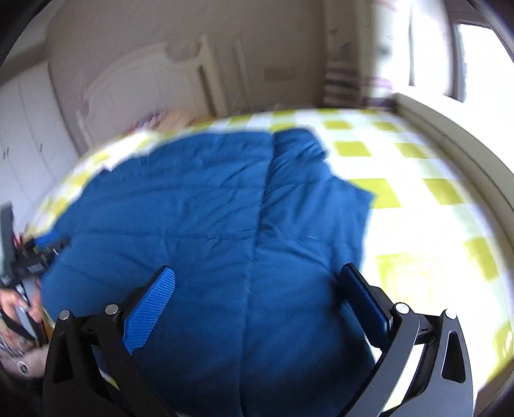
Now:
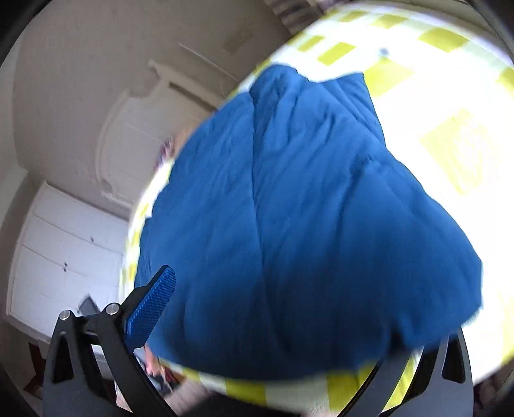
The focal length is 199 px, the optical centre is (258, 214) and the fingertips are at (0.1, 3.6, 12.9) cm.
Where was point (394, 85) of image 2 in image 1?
[381, 207]
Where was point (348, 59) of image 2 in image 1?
[359, 163]
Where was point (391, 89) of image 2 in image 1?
[376, 208]
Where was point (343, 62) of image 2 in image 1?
[354, 162]
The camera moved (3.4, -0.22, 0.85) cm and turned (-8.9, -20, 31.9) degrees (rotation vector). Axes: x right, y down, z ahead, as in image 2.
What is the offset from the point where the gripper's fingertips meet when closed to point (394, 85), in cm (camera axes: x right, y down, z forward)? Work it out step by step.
Match in image 1: (381, 207)
Lens distortion: too large to triangulate
Estimated depth ≈ 12.1 cm
Right of the camera ≈ 12.7 cm
Down from the camera ≈ -11.9 cm
Offset = (right, down, depth) − fingertips = (12.7, -11.9, 12.1) − (0.1, 3.6, 12.9) = (12.6, -15.5, -0.8) cm
Between the fingers? no
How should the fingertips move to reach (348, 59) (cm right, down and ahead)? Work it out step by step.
Match in image 1: (359, 163)
Lens distortion: too large to triangulate
Estimated depth ≈ 17.3 cm
Right of the camera ≈ 11.4 cm
Down from the camera ≈ -19.5 cm
Offset = (right, down, depth) − fingertips = (11.4, -19.5, 17.3) − (0.1, 3.6, 12.9) = (11.3, -23.1, 4.4) cm
Between the fingers? no
